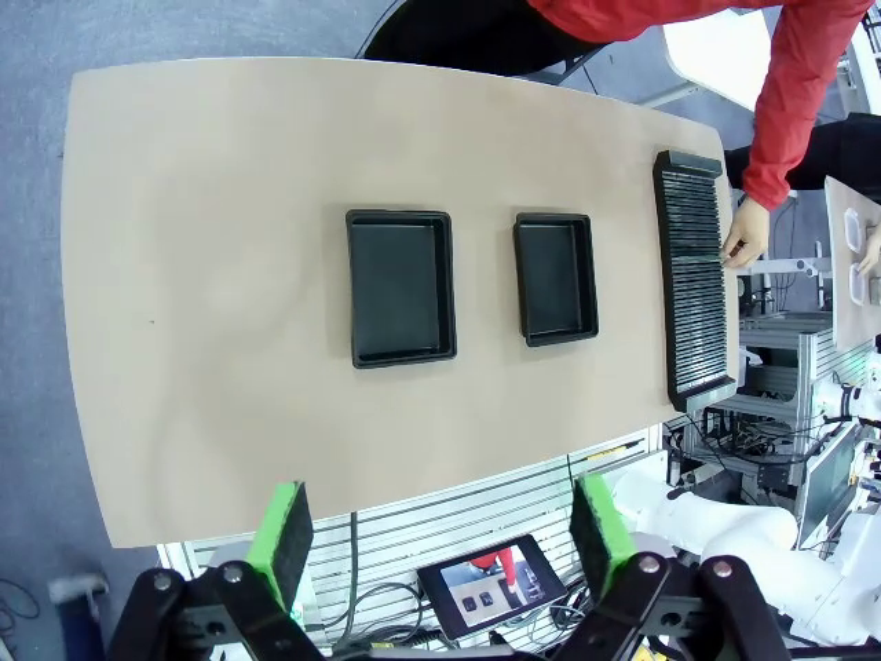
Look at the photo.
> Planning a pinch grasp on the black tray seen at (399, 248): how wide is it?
approx. 0.127 m
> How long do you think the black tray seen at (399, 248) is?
approx. 0.189 m
